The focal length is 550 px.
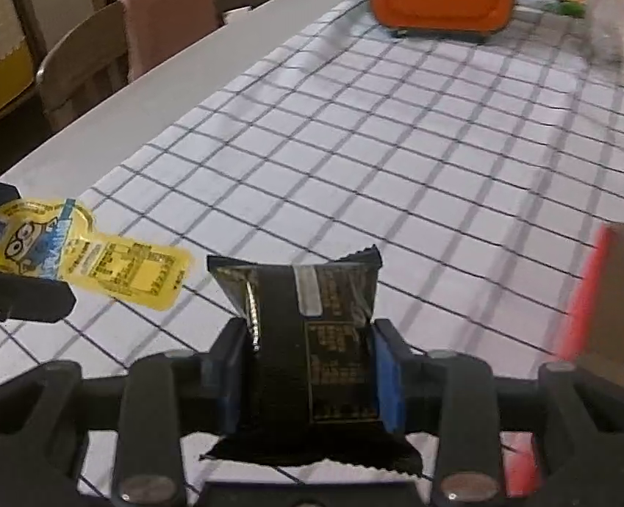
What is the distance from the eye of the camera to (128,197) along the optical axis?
1.587ft

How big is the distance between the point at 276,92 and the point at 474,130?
0.223m

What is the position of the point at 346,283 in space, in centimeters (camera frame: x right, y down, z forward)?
(0.9, 0.8, 14.3)

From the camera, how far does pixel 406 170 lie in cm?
49.2

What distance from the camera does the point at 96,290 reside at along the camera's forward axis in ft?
0.638

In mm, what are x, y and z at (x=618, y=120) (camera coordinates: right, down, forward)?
(346, -143, 534)

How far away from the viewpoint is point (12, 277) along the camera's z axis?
0.174m

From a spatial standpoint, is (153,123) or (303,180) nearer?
(303,180)

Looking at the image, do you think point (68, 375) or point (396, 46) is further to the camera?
point (396, 46)

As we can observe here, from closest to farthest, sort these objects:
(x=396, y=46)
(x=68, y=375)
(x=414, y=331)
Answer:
(x=68, y=375) → (x=414, y=331) → (x=396, y=46)

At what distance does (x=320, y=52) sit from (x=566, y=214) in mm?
373

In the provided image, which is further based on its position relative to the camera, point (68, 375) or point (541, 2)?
point (541, 2)

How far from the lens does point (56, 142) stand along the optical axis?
559mm

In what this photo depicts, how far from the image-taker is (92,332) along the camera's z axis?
0.382m

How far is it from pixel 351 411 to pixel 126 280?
10.7 centimetres

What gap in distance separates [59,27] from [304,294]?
2373mm

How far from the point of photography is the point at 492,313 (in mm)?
377

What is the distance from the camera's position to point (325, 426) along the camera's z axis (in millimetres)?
123

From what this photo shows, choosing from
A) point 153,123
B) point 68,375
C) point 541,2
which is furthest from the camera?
point 541,2

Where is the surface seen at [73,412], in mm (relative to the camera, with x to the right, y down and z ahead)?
(-38, 26, 80)

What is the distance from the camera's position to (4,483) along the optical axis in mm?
54

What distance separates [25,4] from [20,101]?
0.385 m

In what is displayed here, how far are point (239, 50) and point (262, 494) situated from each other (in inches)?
27.09
